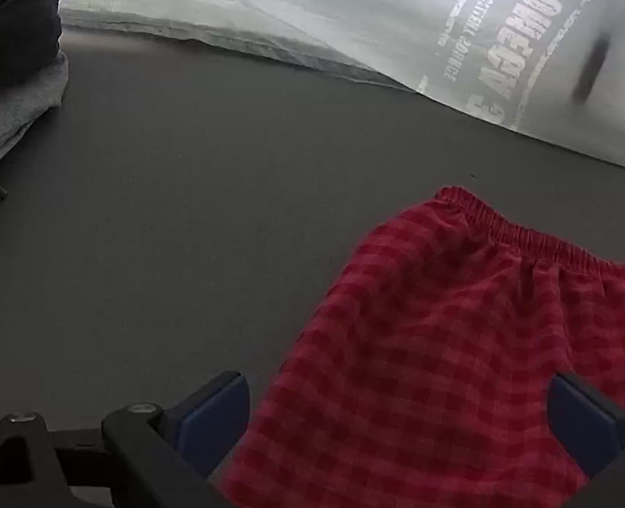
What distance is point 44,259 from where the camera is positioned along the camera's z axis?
0.305 m

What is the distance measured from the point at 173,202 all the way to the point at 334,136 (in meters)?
0.126

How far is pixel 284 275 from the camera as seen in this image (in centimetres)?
30.6

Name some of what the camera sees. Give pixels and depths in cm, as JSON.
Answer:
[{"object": "table", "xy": [178, 194], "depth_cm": 34.4}]

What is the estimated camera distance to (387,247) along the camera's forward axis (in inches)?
10.85

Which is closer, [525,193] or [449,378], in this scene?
[449,378]

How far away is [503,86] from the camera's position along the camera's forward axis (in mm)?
395

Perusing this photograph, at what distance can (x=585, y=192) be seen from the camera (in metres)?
0.365

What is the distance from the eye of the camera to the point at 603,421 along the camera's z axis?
104mm

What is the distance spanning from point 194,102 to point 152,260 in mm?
158

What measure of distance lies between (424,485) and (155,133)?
0.297m

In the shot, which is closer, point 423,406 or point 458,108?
point 423,406

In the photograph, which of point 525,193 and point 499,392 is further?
point 525,193

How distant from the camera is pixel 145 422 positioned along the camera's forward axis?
0.324 feet

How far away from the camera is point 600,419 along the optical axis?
0.348 ft

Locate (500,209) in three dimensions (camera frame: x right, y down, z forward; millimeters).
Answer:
(124, -29, 348)

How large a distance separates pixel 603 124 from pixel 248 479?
0.371 metres

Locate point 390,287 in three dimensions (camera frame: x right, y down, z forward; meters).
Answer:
(0.038, 0.017, 0.264)
